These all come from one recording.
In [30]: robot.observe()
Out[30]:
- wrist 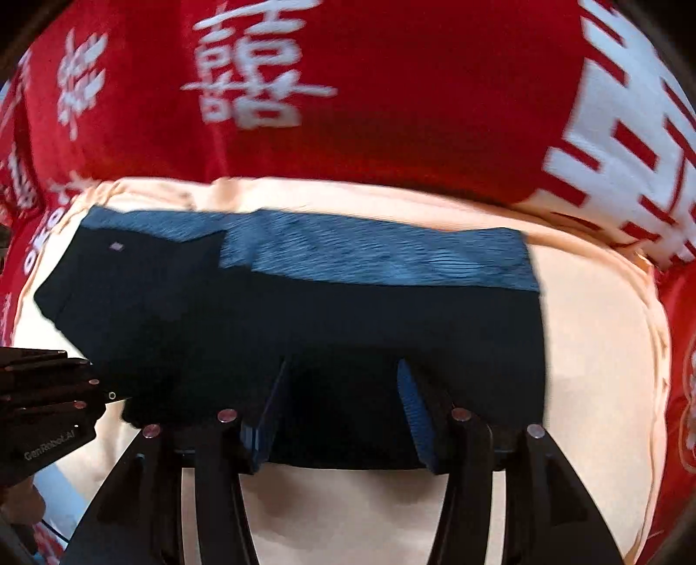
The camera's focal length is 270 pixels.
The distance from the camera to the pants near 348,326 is 173 mm.
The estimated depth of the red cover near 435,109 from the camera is 154 mm.
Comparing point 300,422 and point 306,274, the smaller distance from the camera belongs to point 300,422.
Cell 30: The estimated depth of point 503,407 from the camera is 150 mm.
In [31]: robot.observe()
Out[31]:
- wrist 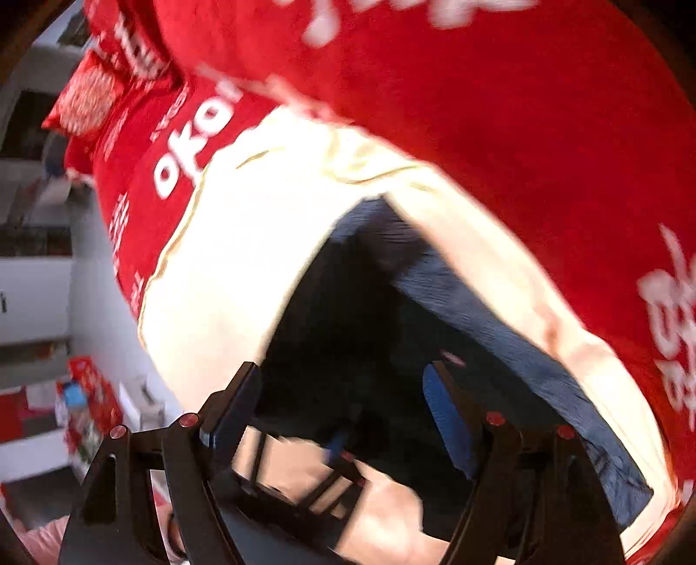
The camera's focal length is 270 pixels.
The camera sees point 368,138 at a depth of 218 mm.
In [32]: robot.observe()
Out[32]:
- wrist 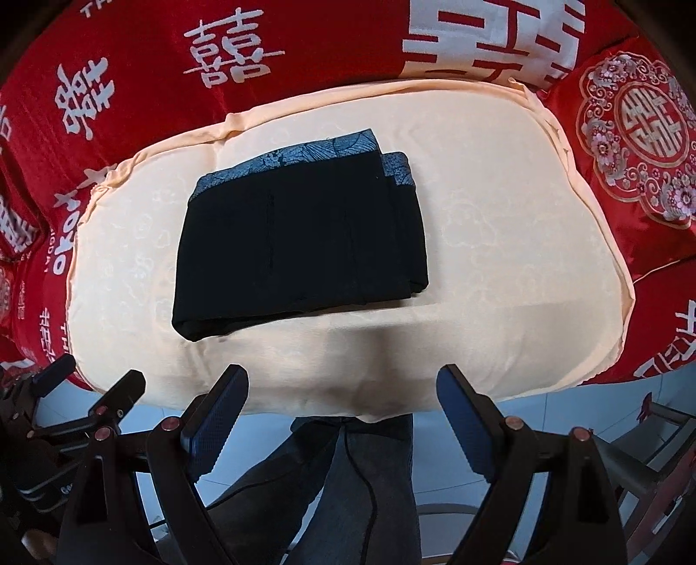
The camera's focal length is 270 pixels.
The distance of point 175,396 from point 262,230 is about 318 mm.
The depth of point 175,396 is 355 mm.
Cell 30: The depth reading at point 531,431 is 62 mm.
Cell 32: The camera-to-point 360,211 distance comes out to 240 mm.
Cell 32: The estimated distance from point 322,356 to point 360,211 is 167 mm.
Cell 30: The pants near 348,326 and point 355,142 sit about 152 mm from each other.
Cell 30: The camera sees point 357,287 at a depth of 181 mm.
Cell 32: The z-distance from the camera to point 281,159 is 263 mm.
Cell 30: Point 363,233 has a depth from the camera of 187 mm.
